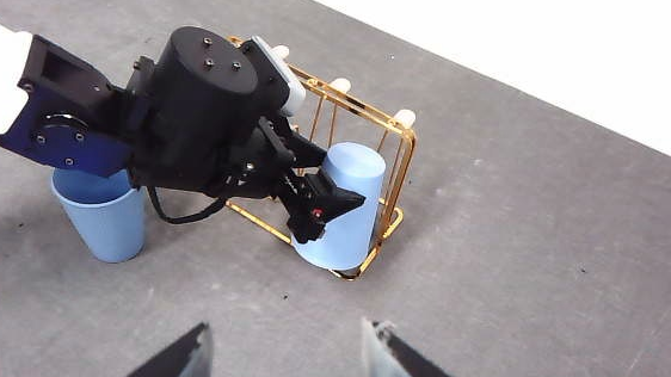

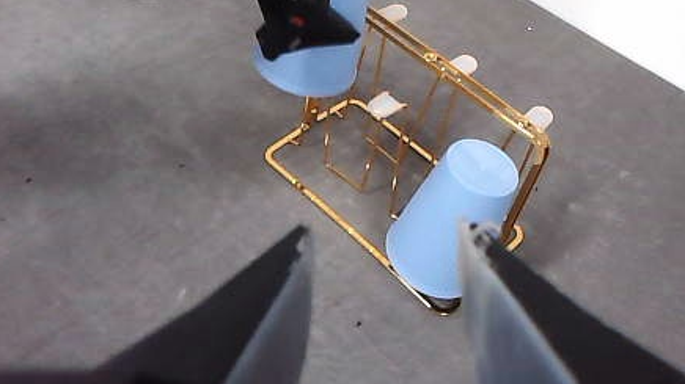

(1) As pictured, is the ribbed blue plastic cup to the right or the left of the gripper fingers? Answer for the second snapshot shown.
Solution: Right.
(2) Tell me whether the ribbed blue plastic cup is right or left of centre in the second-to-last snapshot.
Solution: Left.
